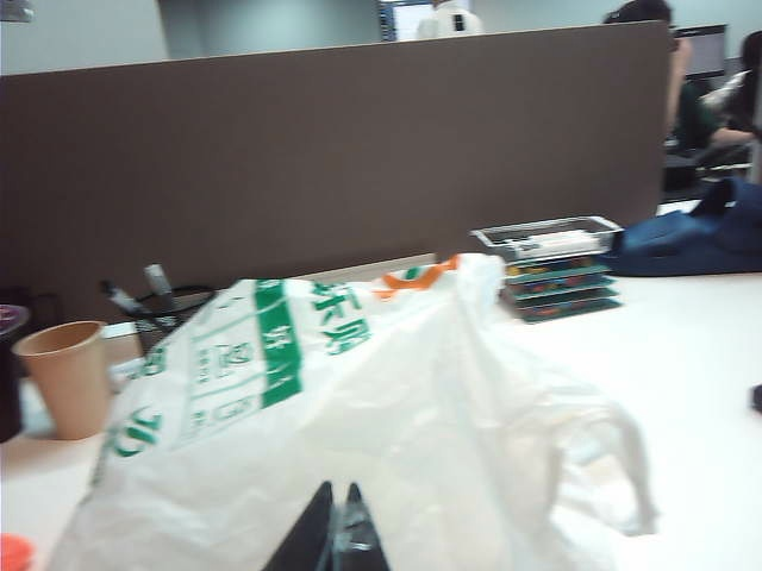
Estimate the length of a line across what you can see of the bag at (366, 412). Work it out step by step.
True size: about 25.5 cm
Opposite edges: (112, 412), (623, 412)
Size in the image = 623 - 112 = 511 px
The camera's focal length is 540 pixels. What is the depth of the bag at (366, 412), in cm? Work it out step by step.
Distance = focal length * true size / size in the image = 540 * 25.5 / 511 = 26.9 cm
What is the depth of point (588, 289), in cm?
67.6
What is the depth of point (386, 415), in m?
0.26
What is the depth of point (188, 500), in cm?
22.7
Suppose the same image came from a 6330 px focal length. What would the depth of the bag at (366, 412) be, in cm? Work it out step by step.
Distance = focal length * true size / size in the image = 6330 * 25.5 / 511 = 315.9 cm
